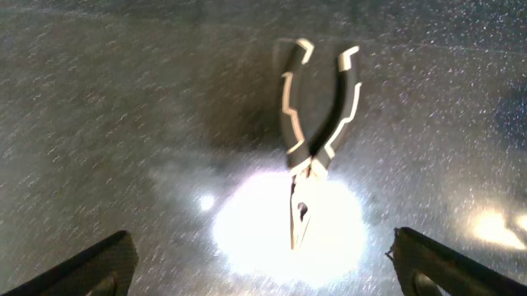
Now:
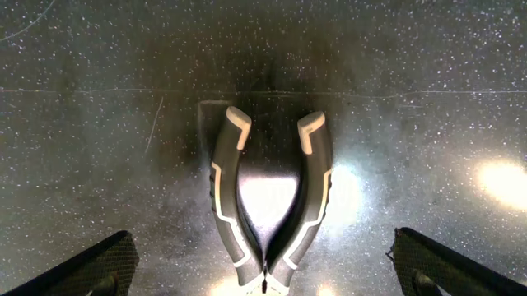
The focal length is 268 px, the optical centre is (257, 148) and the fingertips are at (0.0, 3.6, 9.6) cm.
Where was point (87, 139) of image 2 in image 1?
[200, 57]
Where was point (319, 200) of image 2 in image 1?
[352, 103]
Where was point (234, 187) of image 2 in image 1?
[298, 91]
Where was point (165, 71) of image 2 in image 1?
[258, 17]
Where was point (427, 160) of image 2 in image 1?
[422, 92]
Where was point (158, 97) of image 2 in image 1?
[252, 33]
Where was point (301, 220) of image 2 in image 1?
[339, 118]
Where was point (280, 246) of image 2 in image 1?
[322, 140]
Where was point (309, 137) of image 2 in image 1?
[349, 58]
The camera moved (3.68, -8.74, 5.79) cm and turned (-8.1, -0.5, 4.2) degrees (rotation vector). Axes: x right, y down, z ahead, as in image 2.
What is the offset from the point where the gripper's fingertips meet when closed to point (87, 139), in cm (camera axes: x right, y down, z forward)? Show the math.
Match in image 1: (200, 57)
Lens distortion: small
Without the rotation = (200, 57) rotated by (8.1, 0.5, -4.2) degrees = (191, 17)
Parallax in y = 17 − 139 = -122 px
Pixels from centre = 17 − 148 = -131 px
Depth = (focal length × move down − pixels from centre × move ahead) / parallax = (268 × (-8.74) − (-131) × 5.79) / (-122) = (-2342.32 − (-758.49)) / (-122) = -1583.83 / (-122) = 13.0 cm
Right of the camera = (x − centre x) × depth / focal length = (87 − 257) × 13.0 / 268 = -8.2 cm
Down from the camera = (y − centre y) × depth / focal length = (139 − 148) × 13.0 / 268 = -0.4 cm
From the fingertips = (right, down, depth) − fingertips = (-8.2, -0.4, 13.0) − (0.0, 3.6, 9.6) = (-8.2, -4.0, 3.4) cm
If I closed now, would that point be between the fingertips? no
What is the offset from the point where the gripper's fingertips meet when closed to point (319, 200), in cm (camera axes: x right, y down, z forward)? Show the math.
Match in image 1: (352, 103)
Lens distortion: small
Without the rotation = (352, 103) rotated by (8.1, 0.5, -4.2) degrees = (353, 55)
Parallax in y = 55 − 200 = -145 px
Pixels from centre = 55 − 148 = -93 px
Depth = (focal length × move down − pixels from centre × move ahead) / parallax = (268 × (-8.74) − (-93) × 5.79) / (-145) = (-2342.32 − (-538.47)) / (-145) = -1803.85 / (-145) = 12.4 cm
Right of the camera = (x − centre x) × depth / focal length = (319 − 257) × 12.4 / 268 = 2.9 cm
Down from the camera = (y − centre y) × depth / focal length = (200 − 148) × 12.4 / 268 = 2.4 cm
From the fingertips = (right, down, depth) − fingertips = (2.9, 2.4, 12.4) − (0.0, 3.6, 9.6) = (2.9, -1.2, 2.8) cm
If I closed now, would that point be between the fingertips? no
